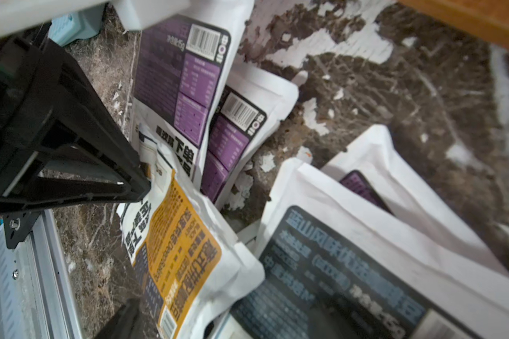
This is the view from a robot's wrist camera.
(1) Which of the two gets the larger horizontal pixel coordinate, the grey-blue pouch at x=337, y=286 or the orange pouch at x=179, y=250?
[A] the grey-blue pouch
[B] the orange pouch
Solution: A
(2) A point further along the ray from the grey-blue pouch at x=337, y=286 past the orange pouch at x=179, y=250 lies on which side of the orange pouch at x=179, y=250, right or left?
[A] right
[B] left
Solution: B
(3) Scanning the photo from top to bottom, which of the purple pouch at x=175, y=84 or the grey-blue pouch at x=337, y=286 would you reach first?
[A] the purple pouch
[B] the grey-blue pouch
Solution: A
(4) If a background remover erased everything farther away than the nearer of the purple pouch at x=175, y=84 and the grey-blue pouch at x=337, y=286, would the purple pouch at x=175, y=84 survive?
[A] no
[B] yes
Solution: A
